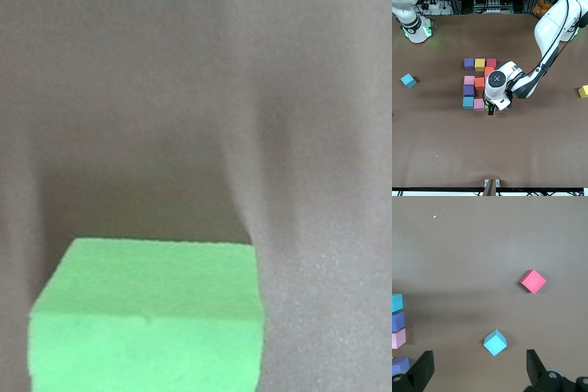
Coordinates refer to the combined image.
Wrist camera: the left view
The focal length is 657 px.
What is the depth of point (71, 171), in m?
0.214
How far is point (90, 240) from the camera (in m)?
0.214
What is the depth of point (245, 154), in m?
0.212
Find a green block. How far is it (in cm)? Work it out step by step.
Location: (146, 379)
Edges: (31, 377), (256, 386)
Apparent size = sqrt((256 - 31)^2 + (386 - 377)^2) = 225 px
Real size ≈ 5.3 cm
Distance from the camera = focal length * real size / apparent size = 657 * 5.3 / 225 = 15.5 cm
